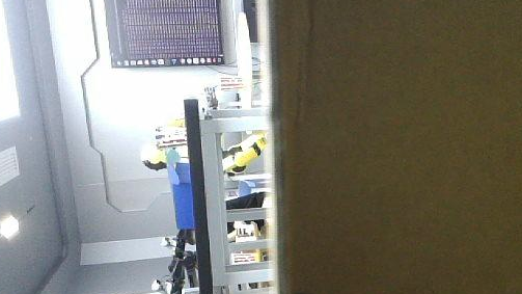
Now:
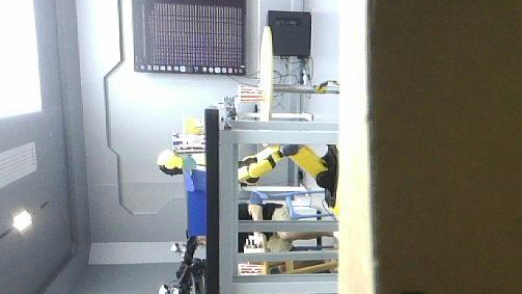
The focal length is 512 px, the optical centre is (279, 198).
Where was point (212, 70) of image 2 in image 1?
[190, 61]
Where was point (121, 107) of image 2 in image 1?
[101, 105]
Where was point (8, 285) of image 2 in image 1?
[0, 292]
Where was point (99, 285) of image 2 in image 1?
[91, 285]
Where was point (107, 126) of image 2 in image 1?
[88, 125]
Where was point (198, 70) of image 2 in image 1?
[176, 62]
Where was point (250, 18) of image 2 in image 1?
[225, 5]
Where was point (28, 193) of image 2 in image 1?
[13, 199]
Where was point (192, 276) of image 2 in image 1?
[185, 269]
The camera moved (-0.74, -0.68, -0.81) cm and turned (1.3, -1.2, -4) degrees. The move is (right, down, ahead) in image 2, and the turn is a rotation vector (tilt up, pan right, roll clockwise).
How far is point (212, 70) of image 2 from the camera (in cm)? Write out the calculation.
In image 1: (190, 61)
Lens distortion: small
With the camera's turn undone = (190, 61) rotated by (-1.3, 1.2, 4) degrees = (211, 68)
Disparity in y = 68 - 70 = -2 px, too small to triangulate
Depth ≈ 439.8 cm
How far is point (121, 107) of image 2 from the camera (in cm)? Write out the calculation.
In image 1: (101, 105)
Lens distortion: small
With the camera's turn undone = (101, 105) rotated by (-1.3, 1.2, 4) degrees = (120, 106)
Disparity in x = 120 - 121 = -1 px, too small to triangulate
Depth ≈ 441.8 cm
